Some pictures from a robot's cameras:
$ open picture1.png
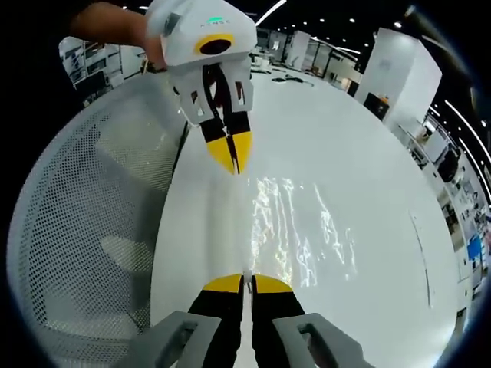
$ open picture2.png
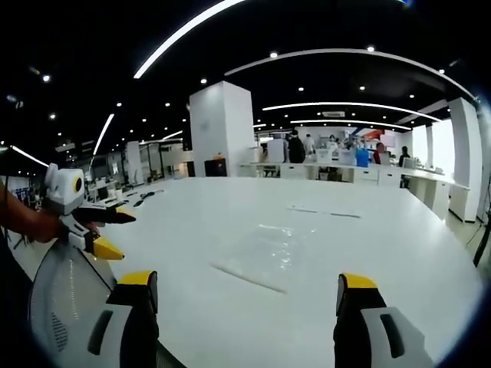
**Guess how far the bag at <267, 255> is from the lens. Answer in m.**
0.355 m.

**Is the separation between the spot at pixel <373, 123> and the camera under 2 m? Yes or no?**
No.

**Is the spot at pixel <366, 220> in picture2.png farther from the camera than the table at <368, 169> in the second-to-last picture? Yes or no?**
Yes.

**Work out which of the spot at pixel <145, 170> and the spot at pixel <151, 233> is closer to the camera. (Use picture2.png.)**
The spot at pixel <151, 233>.

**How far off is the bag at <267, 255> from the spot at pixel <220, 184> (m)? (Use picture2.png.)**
0.930 m.

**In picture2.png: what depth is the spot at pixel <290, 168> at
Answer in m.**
2.364 m.

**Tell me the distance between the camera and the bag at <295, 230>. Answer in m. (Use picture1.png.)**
0.213 m.

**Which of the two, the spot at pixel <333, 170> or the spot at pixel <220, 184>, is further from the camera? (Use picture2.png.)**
The spot at pixel <333, 170>.

